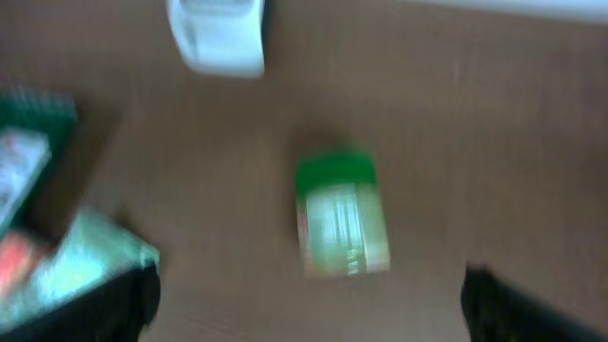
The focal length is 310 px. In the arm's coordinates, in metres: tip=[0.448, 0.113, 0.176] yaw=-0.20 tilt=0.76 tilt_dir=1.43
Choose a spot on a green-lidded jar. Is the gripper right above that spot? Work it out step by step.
Green-lidded jar: at (340, 217)
Going straight down, the gripper lands at: (312, 278)
Offset right in the picture ≈ 0.022 m
Offset up in the picture ≈ 0.043 m
Picture right, in the arm's axes = (cos(yaw), sin(yaw)) = (cos(-0.20), sin(-0.20)) = (0.980, -0.199)
Picture up, in the arm's axes = (-sin(yaw), cos(yaw)) = (0.199, 0.980)
Move = offset right × picture right + offset up × picture up = 0.022 × (0.980, -0.199) + 0.043 × (0.199, 0.980) = (0.030, 0.038) m
Target = tip + move = (0.448, 0.113) + (0.030, 0.038) = (0.478, 0.151) m
Length of the move = √(0.030² + 0.038²) = 0.048 m
Lined up (within 0.02 m)? 0.048 ≥ 0.02, so no
